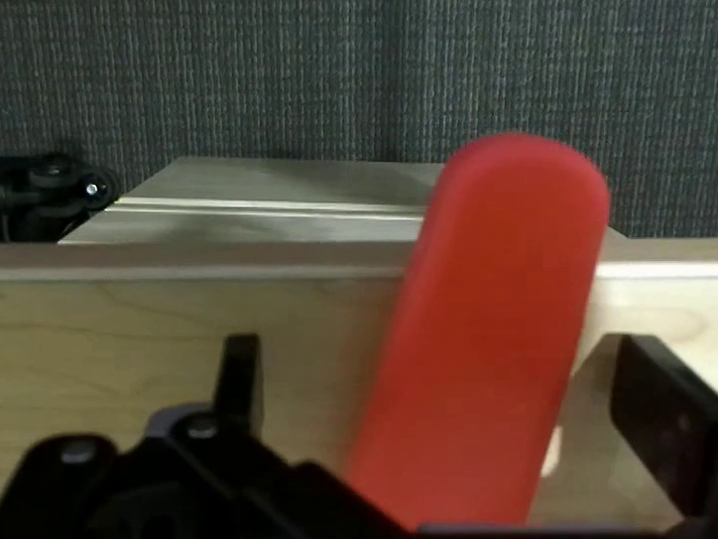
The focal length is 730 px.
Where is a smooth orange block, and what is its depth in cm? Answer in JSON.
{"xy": [483, 336], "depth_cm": 15.1}
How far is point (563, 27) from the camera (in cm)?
88.3
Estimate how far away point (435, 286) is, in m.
0.148
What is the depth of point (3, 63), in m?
0.925
